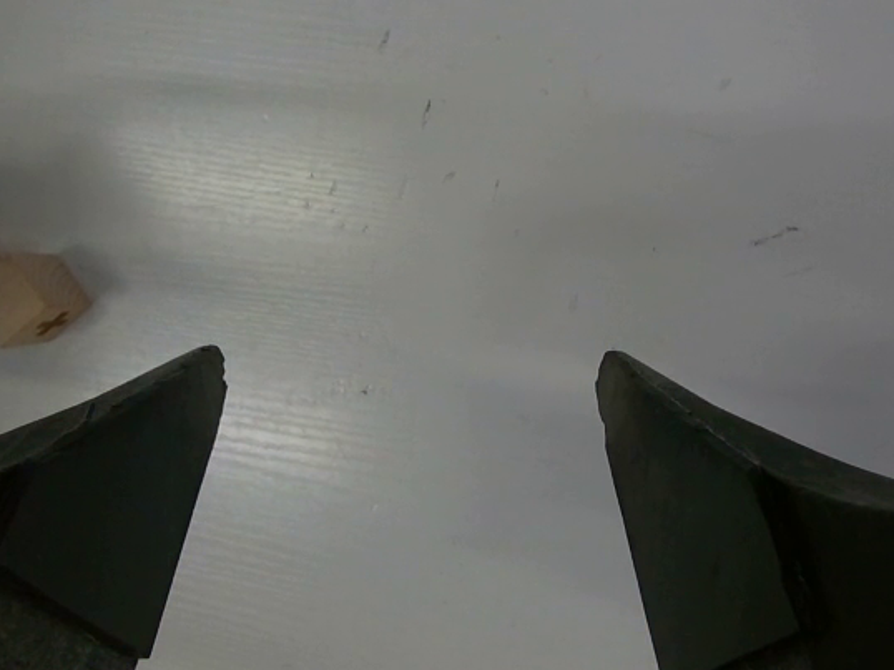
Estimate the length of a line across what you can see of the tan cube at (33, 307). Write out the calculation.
Actual size ≈ 4.0 cm
Edge pixels: (0, 263), (55, 336)
Size in the image = √((55 − 0)² + (336 − 263)²) = 91 px
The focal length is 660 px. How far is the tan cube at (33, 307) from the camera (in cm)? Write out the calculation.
Distance = focal length × actual size / size in the image = 660 × 4.0 / 91 = 29.0 cm
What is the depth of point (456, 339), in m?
0.276
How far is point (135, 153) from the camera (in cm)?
29.5
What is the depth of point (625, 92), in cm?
26.5
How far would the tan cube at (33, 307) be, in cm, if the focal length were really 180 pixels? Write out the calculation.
Distance = focal length × actual size / size in the image = 180 × 4.0 / 91 = 7.9 cm
